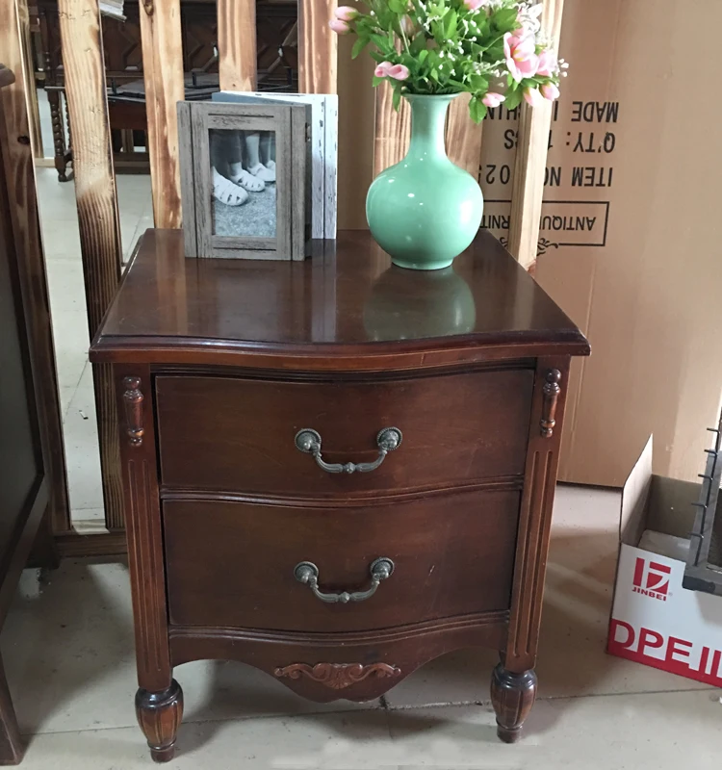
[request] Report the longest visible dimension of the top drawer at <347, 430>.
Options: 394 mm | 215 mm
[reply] 394 mm
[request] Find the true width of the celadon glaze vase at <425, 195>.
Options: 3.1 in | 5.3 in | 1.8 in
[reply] 5.3 in
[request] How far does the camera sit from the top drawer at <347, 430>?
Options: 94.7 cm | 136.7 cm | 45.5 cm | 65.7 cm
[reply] 136.7 cm
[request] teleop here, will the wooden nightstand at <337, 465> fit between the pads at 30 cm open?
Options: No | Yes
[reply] No
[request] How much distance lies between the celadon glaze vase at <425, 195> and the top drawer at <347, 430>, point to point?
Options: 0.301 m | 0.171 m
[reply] 0.301 m
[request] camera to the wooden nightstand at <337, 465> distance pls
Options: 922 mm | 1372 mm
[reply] 1372 mm
